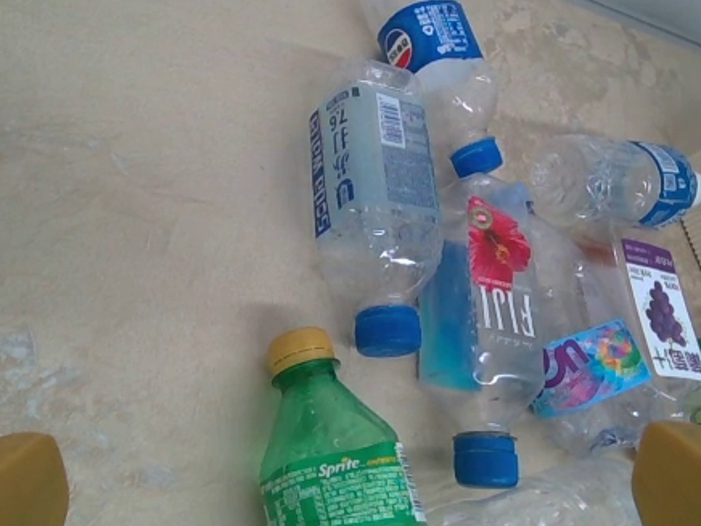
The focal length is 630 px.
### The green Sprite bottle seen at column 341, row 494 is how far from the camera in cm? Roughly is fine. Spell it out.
Twenty-four centimetres.

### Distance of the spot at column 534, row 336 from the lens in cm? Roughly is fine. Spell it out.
Thirty-two centimetres.

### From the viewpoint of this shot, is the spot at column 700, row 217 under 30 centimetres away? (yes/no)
No.

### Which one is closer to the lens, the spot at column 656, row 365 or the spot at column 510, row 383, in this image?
The spot at column 510, row 383.

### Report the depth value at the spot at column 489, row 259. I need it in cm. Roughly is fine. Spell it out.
Thirty-three centimetres.

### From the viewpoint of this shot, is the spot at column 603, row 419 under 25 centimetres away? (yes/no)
No.

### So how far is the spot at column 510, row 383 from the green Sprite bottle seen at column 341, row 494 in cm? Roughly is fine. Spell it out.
Eleven centimetres.

